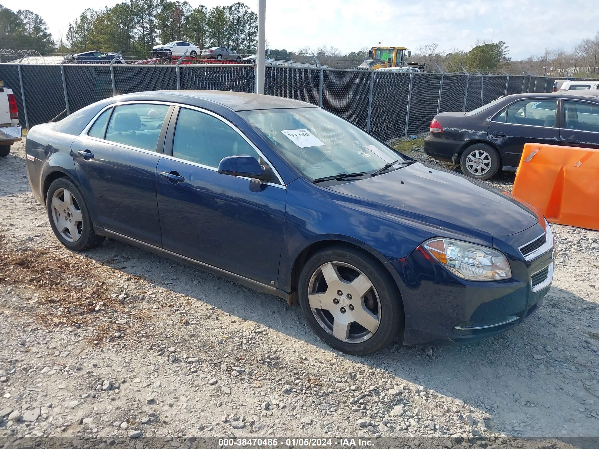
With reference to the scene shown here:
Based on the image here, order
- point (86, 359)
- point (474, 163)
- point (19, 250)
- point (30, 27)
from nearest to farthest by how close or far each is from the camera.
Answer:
1. point (86, 359)
2. point (19, 250)
3. point (474, 163)
4. point (30, 27)

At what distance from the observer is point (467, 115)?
8906 mm

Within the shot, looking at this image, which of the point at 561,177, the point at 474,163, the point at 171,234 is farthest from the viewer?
the point at 474,163

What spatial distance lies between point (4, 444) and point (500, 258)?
291 cm

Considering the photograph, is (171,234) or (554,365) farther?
(171,234)

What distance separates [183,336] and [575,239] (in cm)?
477

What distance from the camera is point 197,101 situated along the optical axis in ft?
12.9

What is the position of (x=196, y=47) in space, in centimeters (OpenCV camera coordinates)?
(-995, -1719, 4578)

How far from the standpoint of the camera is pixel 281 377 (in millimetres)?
3029

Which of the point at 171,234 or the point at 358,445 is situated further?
the point at 171,234

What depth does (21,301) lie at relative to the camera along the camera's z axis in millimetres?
3883

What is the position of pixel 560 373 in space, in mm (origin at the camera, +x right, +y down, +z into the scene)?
(1734, 992, 3139)

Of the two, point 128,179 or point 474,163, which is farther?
point 474,163

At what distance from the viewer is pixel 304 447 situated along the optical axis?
246cm

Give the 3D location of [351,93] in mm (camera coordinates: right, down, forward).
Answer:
(1236, -3095, 11133)

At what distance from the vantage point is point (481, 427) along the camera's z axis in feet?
8.64

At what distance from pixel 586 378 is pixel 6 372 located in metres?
3.73

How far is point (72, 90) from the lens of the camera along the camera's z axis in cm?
1257

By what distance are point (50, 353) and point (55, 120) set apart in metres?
11.8

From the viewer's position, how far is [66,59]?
14992 mm

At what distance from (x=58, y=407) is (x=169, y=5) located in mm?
77427

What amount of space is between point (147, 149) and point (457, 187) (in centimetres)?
260

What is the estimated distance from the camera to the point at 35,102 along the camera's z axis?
13547mm
